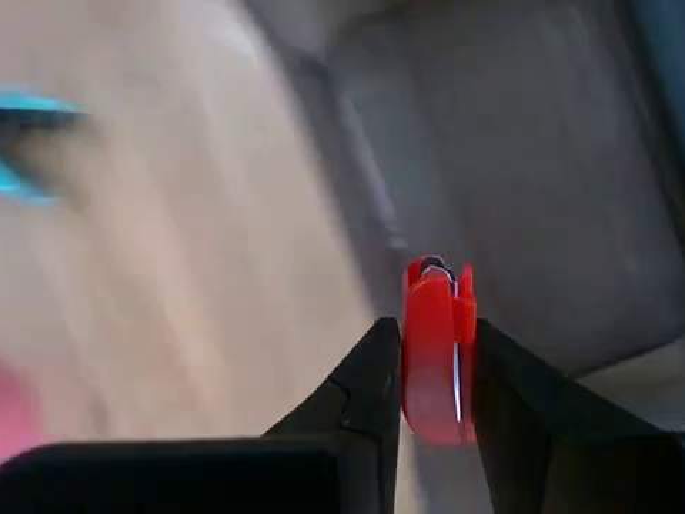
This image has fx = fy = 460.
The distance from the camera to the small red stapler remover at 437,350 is 8.9 centimeters.
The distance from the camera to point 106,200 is 21.3 centimeters.
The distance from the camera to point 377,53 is 19.0 centimeters.
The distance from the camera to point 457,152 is 18.7 centimeters.
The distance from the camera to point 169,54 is 20.5 centimeters.
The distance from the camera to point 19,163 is 21.0 centimeters.
